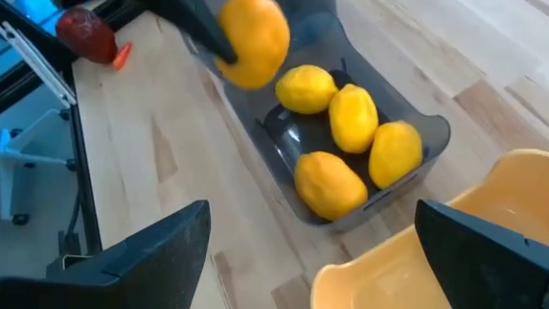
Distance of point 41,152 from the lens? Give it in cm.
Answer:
182.6 centimetres
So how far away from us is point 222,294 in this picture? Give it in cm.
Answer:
32.5 centimetres
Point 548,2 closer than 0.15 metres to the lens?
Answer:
No
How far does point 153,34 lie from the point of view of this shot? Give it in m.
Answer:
0.549 metres
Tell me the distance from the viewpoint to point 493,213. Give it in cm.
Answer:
25.7 centimetres
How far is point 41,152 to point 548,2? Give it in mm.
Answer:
2215 millimetres
